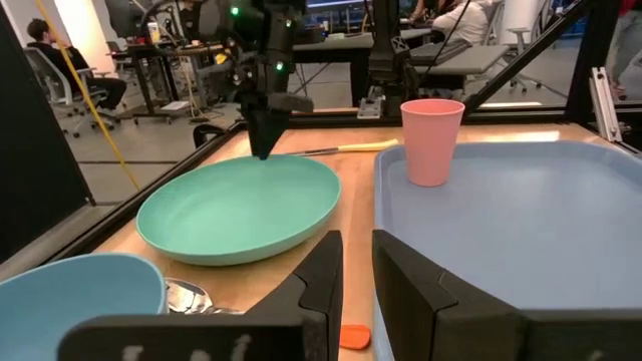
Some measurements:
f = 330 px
> Which sits in front relative to the camera, the spot at <45, 151> or the spot at <618, 264>?
the spot at <618, 264>
> Which sits closer to the camera, the spot at <607, 110> or the spot at <406, 210>, in this frame?
the spot at <406, 210>
> The spot at <356, 262> vs the spot at <407, 88>, which is nearer the lens?
the spot at <356, 262>
> camera to the spot at <118, 52> distance pls
410 centimeters
